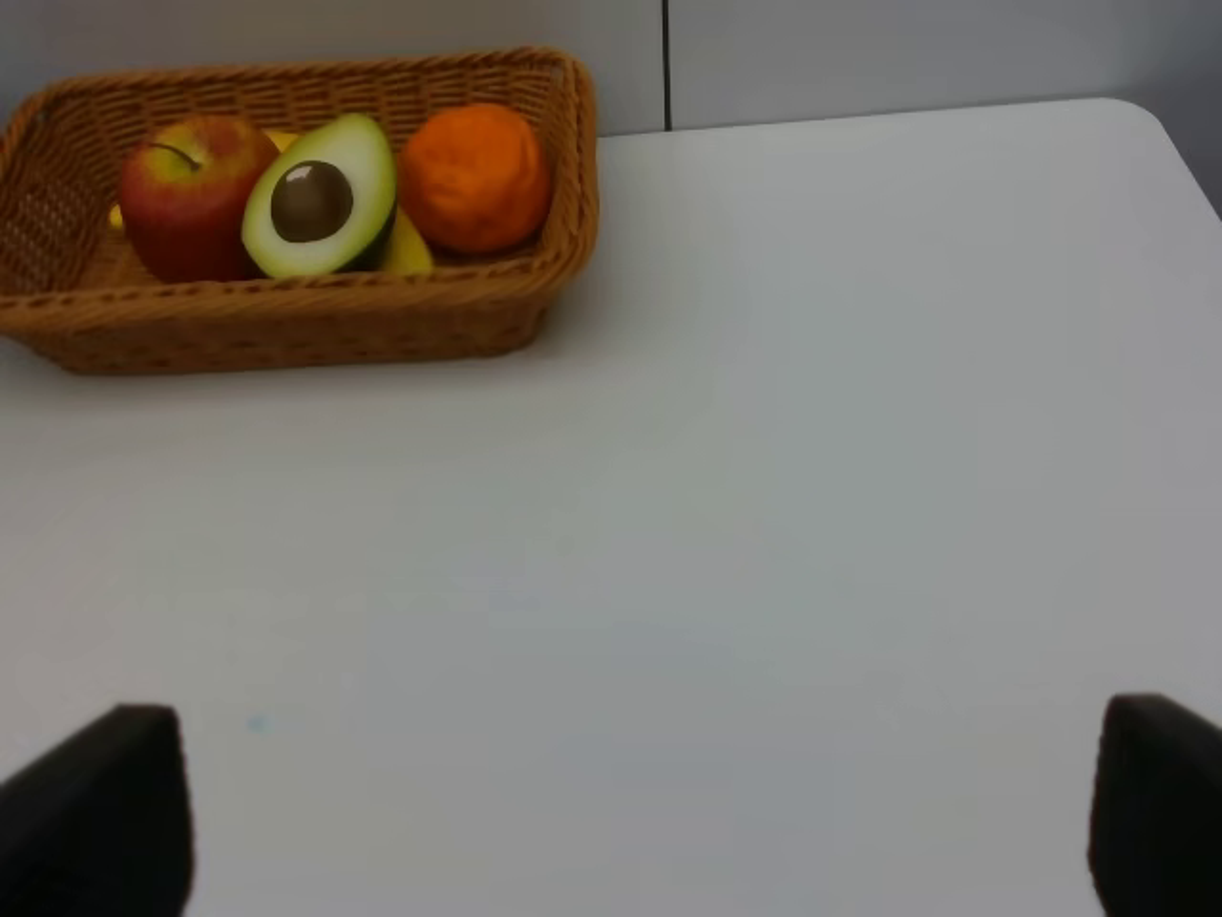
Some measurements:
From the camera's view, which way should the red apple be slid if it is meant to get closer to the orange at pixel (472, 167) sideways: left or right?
Right
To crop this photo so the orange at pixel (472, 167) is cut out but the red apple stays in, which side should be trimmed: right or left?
Right
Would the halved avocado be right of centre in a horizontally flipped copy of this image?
Yes
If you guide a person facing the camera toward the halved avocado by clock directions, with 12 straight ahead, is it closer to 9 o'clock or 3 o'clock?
3 o'clock
